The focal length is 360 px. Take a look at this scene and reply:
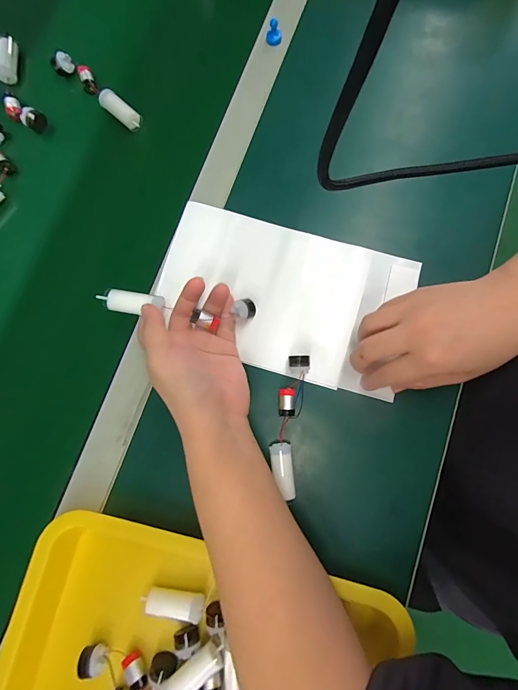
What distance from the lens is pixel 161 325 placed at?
0.311 m

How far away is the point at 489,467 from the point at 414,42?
48.7 centimetres

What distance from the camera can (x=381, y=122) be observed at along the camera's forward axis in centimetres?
39.6

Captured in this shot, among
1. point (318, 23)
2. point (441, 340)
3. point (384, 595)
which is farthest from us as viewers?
point (318, 23)

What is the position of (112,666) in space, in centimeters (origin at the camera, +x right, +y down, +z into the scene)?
(-12.3, 27.3, 32.9)

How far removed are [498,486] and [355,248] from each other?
25.5 cm

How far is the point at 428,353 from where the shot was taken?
27.6 centimetres

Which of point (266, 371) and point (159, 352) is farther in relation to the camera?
point (266, 371)

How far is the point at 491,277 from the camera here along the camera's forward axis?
0.942ft

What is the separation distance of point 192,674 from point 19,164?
1.832ft

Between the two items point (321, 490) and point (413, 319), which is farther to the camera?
point (321, 490)

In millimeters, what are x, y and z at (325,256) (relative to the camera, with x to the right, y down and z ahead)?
(72, -95, 371)

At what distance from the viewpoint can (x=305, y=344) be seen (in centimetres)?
36.7

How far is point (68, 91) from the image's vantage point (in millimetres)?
439

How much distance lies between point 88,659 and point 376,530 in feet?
0.890

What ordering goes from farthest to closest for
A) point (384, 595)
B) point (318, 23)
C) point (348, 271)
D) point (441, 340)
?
point (318, 23), point (348, 271), point (384, 595), point (441, 340)

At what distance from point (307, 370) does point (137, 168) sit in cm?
32.8

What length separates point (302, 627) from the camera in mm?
236

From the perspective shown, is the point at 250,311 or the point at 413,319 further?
the point at 250,311

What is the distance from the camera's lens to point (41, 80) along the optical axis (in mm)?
447

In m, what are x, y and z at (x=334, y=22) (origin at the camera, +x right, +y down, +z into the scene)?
(0.095, -0.407, 0.419)

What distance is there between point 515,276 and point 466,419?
0.156 metres

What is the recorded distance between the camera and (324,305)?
0.370 metres
